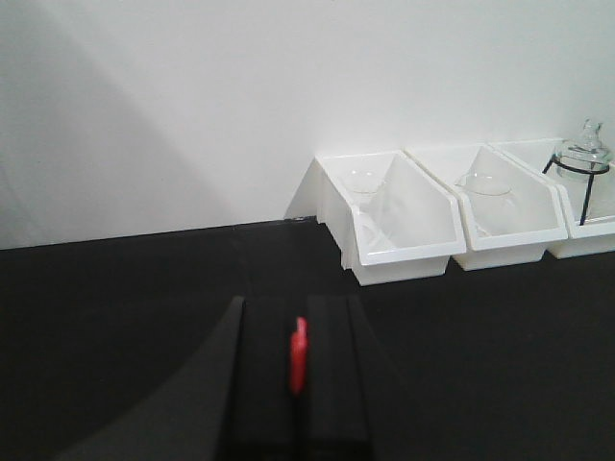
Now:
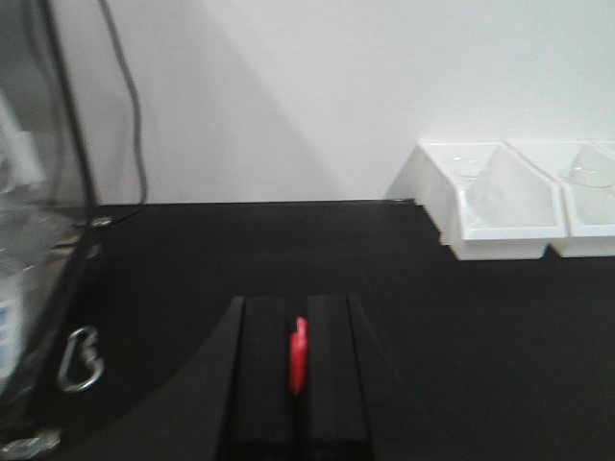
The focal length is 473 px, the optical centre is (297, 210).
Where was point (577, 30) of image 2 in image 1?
[464, 30]
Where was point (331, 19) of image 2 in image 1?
[199, 25]
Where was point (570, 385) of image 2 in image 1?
[478, 429]
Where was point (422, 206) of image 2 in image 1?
[324, 224]
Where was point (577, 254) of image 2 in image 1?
[478, 266]
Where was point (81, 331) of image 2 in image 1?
out of view
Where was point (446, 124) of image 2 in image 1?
[341, 135]
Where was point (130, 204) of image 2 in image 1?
out of view
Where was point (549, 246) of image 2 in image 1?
[451, 260]
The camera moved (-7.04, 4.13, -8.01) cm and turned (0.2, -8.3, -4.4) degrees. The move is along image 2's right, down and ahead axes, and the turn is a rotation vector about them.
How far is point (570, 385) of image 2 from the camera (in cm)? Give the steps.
Match in image 1: (478, 429)
Lens distortion: small
Corrected for the turn = (478, 429) rotated by (-0.2, 8.3, 4.4) degrees = (543, 463)
Disparity in y = 463 - 385 = 78 px
Pixels from centre = 463 - 210 = 253 px
Depth = (focal length * move down - pixels from centre * move ahead) / disparity = (473 * 4.13 - 253 * (-8.01)) / 78 = (1953.49 - (-2026.53)) / 78 = 3980.02 / 78 = 51.0 cm
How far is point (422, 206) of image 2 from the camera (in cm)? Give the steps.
Match in image 1: (324, 224)
Lens distortion: small
Corrected for the turn = (324, 224) rotated by (-0.2, 8.3, 4.4) degrees = (392, 231)
Disparity in x = 392 - 422 = -30 px
Pixels from centre = 392 - 297 = 95 px
Depth = (focal length * move right - pixels from centre * move ahead) / disparity = (473 * (-7.04) - 95 * (-8.01)) / (-30) = (-3329.92 - (-760.95)) / (-30) = -2568.97 / (-30) = 85.6 cm
